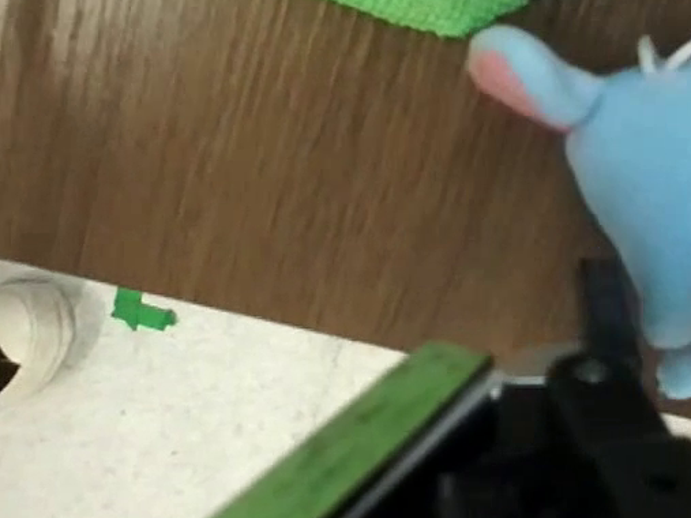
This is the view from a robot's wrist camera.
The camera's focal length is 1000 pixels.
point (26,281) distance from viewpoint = 0.969 m
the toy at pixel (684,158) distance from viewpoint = 0.160 m
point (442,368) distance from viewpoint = 0.126 m
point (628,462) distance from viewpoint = 0.097 m
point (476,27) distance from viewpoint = 0.186 m
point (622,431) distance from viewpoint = 0.107 m
